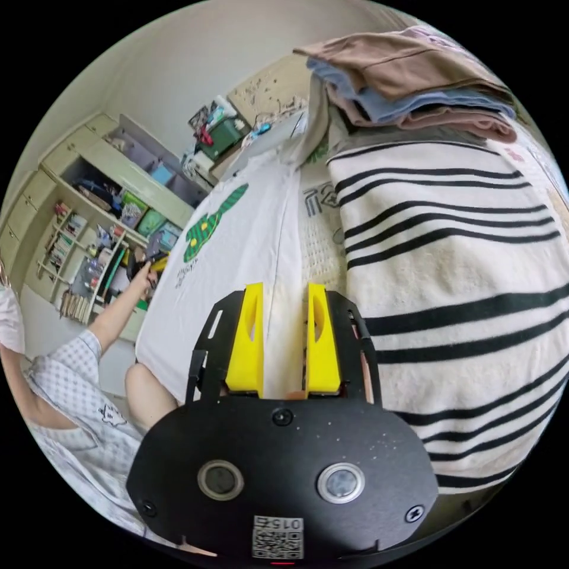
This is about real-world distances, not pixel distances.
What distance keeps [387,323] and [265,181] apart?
37.8cm

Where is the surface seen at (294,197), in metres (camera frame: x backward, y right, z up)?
(-0.250, 0.020, 0.146)

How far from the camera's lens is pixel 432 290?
0.264 feet

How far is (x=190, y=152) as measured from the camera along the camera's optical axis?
140.4 cm

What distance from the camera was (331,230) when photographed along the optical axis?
0.610 ft

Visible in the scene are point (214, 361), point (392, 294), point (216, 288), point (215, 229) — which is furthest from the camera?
point (215, 229)

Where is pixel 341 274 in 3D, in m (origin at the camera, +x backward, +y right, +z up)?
(-0.157, 0.058, 0.012)

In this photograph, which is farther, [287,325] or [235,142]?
[235,142]

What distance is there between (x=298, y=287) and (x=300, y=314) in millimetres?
30

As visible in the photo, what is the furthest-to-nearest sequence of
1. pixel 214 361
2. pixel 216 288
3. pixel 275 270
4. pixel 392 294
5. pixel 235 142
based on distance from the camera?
pixel 235 142, pixel 216 288, pixel 275 270, pixel 392 294, pixel 214 361

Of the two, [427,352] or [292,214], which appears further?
[292,214]

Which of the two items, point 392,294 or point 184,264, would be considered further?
point 184,264

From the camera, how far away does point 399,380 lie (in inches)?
3.04

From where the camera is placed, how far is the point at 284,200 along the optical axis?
0.831 feet

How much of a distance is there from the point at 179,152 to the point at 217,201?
2.368 m

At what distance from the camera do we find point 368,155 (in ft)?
0.486

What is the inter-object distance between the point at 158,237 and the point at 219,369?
1929 mm

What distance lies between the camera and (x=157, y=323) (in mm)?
341

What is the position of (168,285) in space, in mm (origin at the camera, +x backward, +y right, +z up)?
(-411, -329, 2)

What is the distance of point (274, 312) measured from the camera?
0.170 meters

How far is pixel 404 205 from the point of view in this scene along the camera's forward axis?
105 millimetres

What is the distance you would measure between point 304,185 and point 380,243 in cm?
20.4

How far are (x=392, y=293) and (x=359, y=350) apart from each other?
58 mm
